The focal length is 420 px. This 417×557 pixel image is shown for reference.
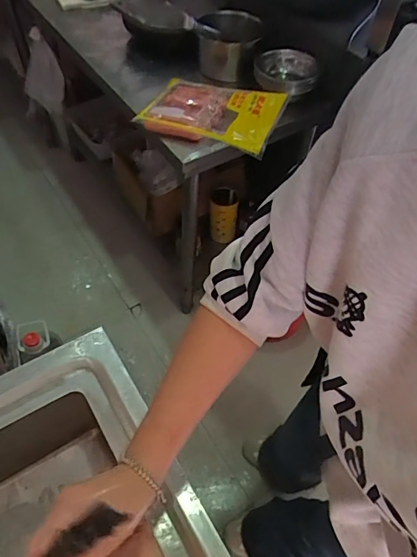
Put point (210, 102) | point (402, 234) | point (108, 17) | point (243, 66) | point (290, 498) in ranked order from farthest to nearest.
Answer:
point (108, 17) > point (290, 498) > point (243, 66) > point (210, 102) > point (402, 234)

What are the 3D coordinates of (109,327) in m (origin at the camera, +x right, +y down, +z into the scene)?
(-0.353, 0.175, 1.510)

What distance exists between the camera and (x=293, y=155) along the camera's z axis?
1479mm

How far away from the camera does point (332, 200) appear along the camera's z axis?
28.2 cm

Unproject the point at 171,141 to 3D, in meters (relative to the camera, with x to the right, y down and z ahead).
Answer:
(-0.083, -0.309, 0.951)

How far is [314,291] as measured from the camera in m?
0.36

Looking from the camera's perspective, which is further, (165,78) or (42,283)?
(42,283)

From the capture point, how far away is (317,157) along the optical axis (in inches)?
12.50

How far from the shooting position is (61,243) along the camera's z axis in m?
1.66

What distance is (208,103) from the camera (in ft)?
3.20

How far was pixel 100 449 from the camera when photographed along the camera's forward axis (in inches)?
29.55

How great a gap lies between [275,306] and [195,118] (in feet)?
2.19

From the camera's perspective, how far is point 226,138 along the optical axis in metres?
0.93

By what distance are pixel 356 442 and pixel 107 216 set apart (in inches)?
60.84

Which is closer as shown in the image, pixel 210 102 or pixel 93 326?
pixel 210 102

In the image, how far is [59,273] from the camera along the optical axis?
5.470 ft

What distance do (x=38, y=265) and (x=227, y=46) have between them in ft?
3.43

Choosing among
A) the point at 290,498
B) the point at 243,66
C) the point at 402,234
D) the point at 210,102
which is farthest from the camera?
the point at 290,498

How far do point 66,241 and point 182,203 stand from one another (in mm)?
548

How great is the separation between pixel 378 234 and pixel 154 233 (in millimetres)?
1264

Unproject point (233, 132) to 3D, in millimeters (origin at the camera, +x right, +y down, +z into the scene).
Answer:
(54, -320, 926)

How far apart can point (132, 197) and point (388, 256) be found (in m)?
1.45

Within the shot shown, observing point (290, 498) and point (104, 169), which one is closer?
point (290, 498)
